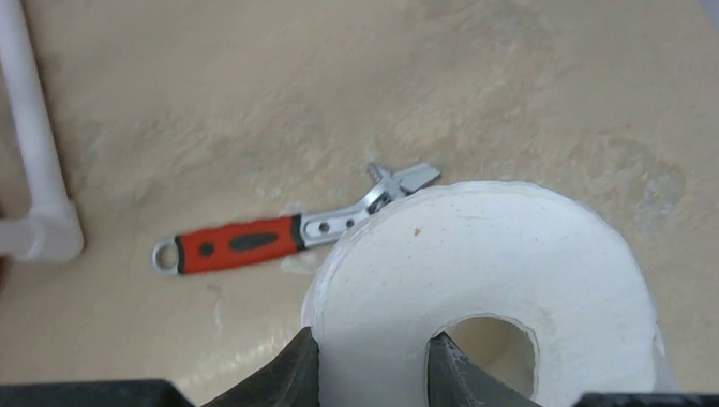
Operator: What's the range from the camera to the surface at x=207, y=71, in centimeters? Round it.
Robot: Roughly 42 cm from the viewpoint.
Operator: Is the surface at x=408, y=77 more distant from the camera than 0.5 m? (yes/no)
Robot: No
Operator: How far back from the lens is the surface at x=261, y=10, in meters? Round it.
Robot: The camera is 0.41 m from the surface at x=261, y=10.
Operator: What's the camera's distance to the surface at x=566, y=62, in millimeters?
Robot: About 346 mm.
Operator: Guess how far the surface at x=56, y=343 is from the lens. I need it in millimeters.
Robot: Close to 408 mm.
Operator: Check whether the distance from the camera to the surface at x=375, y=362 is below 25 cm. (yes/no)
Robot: Yes
